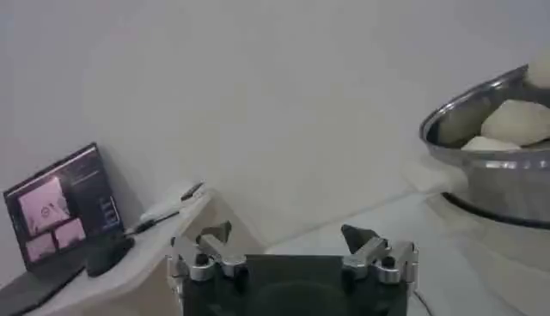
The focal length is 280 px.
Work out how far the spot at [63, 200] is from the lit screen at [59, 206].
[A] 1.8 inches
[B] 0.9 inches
B
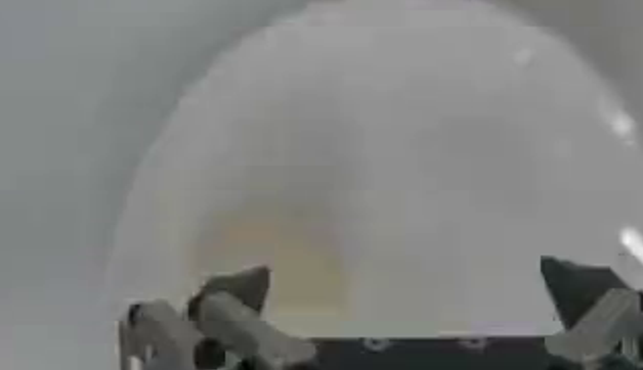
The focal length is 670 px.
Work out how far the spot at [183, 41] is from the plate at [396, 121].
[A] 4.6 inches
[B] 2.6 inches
A
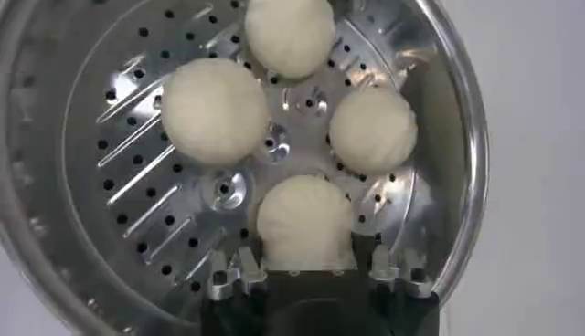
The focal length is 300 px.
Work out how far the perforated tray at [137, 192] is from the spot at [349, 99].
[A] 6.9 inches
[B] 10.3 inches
A
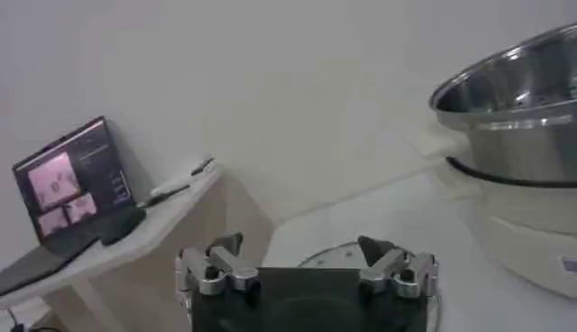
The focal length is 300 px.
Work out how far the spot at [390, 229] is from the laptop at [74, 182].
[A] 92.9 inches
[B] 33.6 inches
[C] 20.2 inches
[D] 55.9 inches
B
